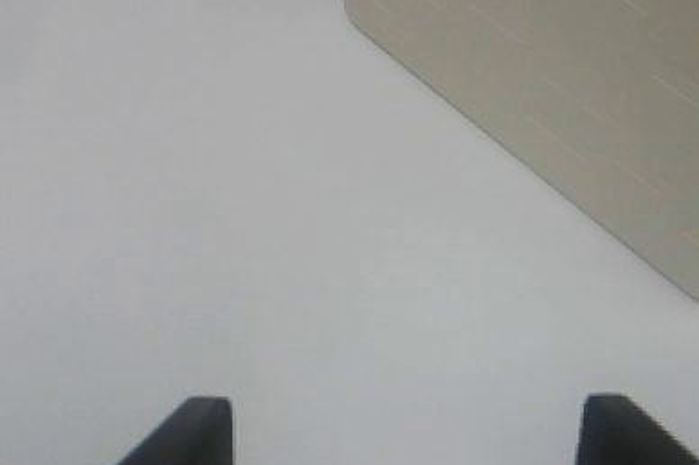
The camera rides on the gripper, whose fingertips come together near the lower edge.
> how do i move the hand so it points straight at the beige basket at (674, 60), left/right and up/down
Right: 10.8 cm, up: 0.9 cm.
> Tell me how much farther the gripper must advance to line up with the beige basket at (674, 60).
24.1 cm.
